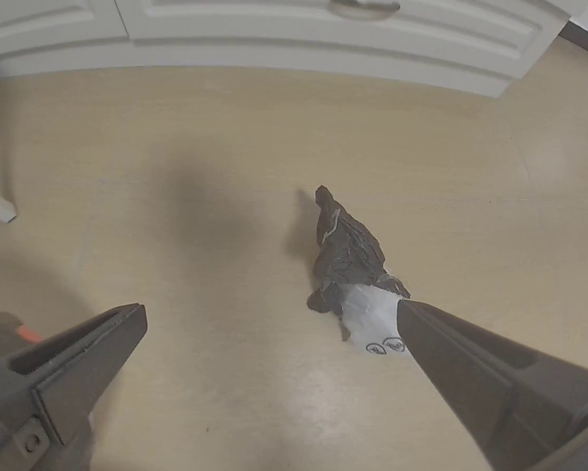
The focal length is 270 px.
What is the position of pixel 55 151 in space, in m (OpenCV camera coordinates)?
(-0.426, -0.127, 0.362)

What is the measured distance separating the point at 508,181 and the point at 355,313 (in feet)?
1.383

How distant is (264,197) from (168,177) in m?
0.152

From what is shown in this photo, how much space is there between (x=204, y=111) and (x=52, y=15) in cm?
35.2

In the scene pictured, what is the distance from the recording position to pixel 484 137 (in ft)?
1.583

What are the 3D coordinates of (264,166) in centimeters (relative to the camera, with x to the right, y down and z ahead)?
(-4.3, -10.5, 40.6)

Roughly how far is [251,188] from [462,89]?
20.27 inches

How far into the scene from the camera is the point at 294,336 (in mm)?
350

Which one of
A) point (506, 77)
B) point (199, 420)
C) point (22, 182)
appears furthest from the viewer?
point (506, 77)

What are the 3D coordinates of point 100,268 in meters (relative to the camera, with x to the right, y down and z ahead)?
(-0.267, 0.058, 0.334)

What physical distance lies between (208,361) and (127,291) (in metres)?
0.141

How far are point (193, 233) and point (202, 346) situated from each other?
148 millimetres

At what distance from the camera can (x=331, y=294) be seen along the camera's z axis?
0.329 metres

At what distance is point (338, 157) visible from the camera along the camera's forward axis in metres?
0.425

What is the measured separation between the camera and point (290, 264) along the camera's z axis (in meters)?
0.373

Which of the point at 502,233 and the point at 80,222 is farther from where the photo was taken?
the point at 502,233

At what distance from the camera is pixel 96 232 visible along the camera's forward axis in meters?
0.344

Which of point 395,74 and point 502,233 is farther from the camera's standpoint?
point 395,74

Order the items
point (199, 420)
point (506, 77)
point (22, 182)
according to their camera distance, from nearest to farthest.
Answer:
point (199, 420) < point (22, 182) < point (506, 77)

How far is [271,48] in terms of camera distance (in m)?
0.410

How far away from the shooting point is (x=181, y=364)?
1.058 ft

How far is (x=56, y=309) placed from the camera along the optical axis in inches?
12.18

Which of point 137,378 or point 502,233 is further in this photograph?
point 502,233
